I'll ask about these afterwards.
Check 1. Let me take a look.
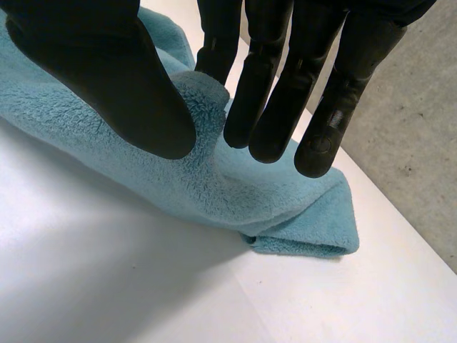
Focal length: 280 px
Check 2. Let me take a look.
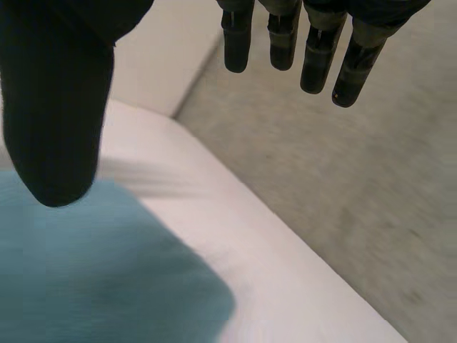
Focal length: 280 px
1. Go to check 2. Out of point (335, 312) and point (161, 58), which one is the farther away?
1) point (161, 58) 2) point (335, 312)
1
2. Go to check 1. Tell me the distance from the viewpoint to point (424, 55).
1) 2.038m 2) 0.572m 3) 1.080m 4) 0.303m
2
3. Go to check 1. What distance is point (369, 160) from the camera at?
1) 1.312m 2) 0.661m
2
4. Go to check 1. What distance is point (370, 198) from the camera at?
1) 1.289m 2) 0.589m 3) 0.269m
2
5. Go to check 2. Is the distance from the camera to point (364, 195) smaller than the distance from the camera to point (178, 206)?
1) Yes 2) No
2
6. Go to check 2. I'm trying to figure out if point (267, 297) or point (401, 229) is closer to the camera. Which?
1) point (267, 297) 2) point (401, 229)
1
